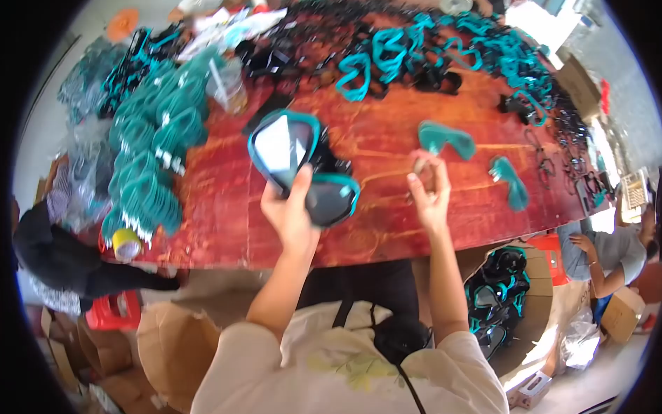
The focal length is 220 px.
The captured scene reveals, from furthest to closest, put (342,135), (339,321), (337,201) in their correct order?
(342,135) > (339,321) > (337,201)

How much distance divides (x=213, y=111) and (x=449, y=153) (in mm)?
665

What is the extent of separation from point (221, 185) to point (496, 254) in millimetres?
902

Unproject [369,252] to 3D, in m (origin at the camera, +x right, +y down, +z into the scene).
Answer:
(0.075, 0.090, 0.414)

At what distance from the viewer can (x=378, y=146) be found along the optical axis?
0.478 metres

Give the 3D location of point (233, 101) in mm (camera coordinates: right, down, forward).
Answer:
(-262, -283, 487)

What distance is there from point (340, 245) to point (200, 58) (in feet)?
2.164

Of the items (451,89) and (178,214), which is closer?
(178,214)

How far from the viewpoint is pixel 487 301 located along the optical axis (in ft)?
1.790

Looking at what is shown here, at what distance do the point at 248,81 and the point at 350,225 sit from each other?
0.497m

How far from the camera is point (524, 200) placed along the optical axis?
41.9cm

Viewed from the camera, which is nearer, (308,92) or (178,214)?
(178,214)

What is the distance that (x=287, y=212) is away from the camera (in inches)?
10.22

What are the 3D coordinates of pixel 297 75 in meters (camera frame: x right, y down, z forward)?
(-0.101, -0.386, 0.544)

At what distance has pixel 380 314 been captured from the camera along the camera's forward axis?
1.447 feet

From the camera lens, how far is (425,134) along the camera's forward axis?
449mm

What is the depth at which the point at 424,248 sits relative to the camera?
0.418 metres

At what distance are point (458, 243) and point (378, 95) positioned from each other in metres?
0.418

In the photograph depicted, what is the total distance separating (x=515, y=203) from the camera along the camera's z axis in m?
0.421

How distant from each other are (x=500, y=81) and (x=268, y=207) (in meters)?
0.936

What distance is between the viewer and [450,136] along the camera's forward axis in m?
0.445

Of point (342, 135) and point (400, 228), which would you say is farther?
point (342, 135)

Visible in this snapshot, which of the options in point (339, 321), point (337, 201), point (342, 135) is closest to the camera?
point (337, 201)
